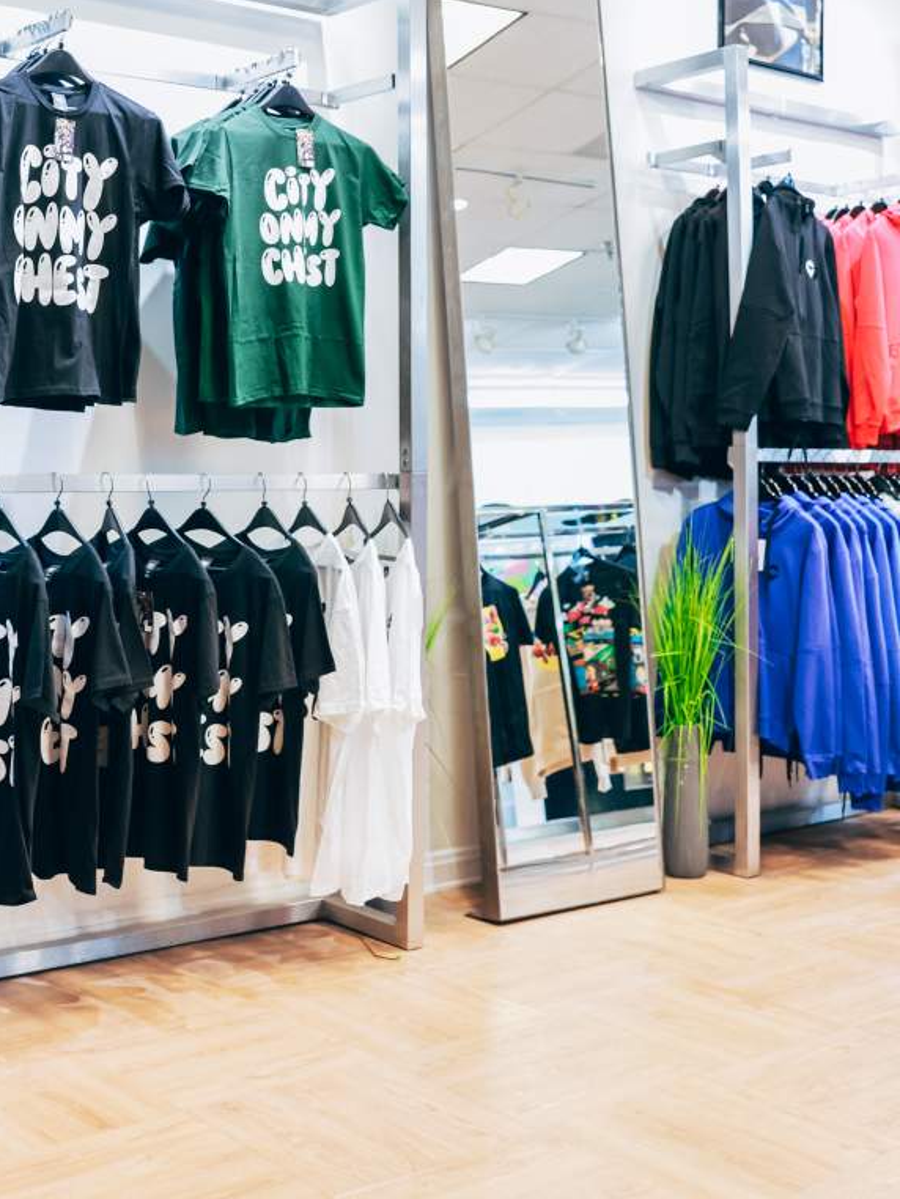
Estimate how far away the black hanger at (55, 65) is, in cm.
357.0
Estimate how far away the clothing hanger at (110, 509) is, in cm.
363.7
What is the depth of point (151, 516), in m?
3.789
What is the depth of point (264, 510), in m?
3.939
